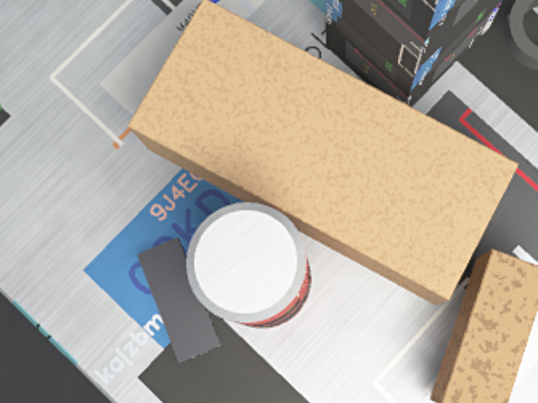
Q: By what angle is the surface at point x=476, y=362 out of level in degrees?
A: 0°
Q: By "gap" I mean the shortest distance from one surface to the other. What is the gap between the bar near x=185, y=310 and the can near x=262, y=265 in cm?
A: 0.8 cm
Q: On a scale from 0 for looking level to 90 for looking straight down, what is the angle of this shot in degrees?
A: 82°
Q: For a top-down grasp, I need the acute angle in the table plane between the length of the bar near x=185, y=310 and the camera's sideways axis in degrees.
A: 68°
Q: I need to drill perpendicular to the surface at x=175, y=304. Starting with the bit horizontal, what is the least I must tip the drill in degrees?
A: 90°
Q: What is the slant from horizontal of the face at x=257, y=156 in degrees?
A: 0°
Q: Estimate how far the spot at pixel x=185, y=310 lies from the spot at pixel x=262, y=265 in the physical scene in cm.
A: 13.8 cm
